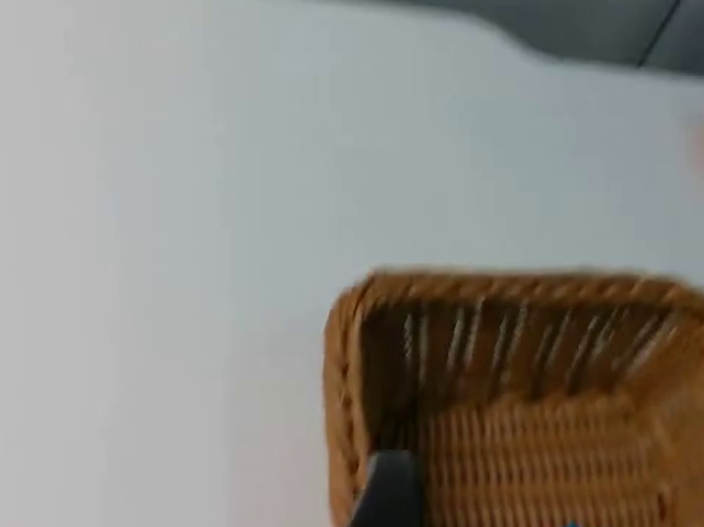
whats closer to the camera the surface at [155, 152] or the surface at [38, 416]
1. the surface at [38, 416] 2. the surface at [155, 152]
1
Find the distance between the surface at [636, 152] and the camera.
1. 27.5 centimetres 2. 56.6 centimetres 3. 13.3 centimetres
2
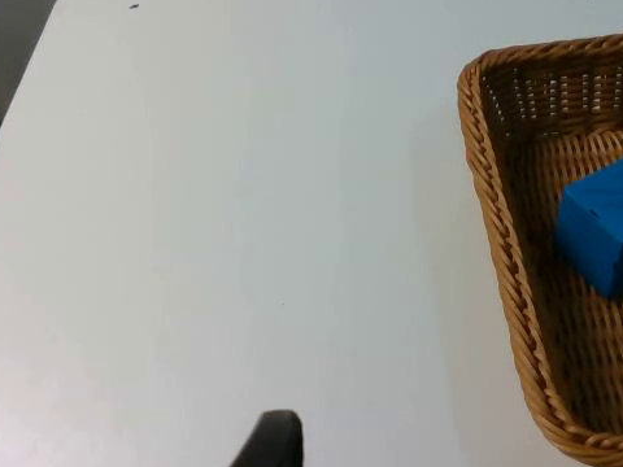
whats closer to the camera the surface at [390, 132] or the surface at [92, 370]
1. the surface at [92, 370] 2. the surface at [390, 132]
1
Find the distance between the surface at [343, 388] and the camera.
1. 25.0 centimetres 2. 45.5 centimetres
2
